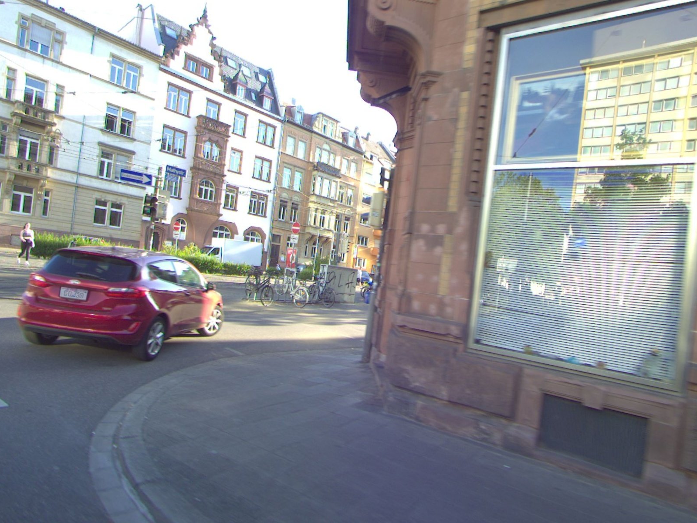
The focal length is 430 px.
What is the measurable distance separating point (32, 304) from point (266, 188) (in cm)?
4478

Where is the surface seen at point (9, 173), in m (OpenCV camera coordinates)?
(-24.13, -5.99, 31.65)

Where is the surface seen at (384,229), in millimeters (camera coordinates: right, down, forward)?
(625, -518, 7369)

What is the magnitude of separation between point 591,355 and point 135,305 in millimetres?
5210

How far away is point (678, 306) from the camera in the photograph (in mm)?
3447

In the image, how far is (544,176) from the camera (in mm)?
4068

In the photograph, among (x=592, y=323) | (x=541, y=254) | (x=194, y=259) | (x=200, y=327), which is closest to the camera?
(x=592, y=323)

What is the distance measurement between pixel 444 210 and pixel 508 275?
0.91 m

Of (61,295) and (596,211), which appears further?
(61,295)

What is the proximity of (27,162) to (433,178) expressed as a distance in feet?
124

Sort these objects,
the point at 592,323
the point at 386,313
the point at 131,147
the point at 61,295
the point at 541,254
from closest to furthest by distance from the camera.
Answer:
the point at 592,323 → the point at 541,254 → the point at 61,295 → the point at 386,313 → the point at 131,147

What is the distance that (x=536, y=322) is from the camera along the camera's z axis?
4153 millimetres

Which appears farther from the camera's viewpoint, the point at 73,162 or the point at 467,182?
the point at 73,162

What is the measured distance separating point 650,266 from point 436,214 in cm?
195

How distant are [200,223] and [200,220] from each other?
1.02ft

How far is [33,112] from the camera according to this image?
32.6 metres

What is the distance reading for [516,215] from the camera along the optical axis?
4.32 meters

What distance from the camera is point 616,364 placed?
374cm

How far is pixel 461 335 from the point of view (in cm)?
408

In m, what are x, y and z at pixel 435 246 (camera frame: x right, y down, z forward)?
(0.91, -0.15, 4.45)

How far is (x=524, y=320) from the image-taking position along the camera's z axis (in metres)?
4.21

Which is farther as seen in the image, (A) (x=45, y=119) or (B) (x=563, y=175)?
(A) (x=45, y=119)

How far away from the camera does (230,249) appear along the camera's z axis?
134ft
